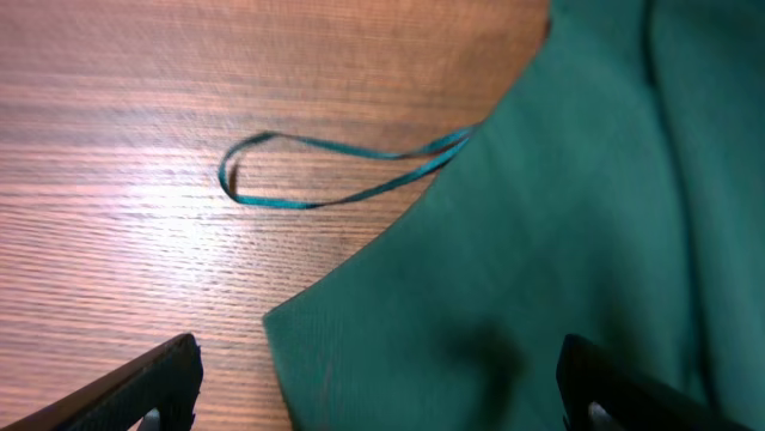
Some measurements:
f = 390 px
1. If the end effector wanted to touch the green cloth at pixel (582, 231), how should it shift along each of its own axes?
78 millimeters to the right, 1 millimeter up and 62 millimeters forward.
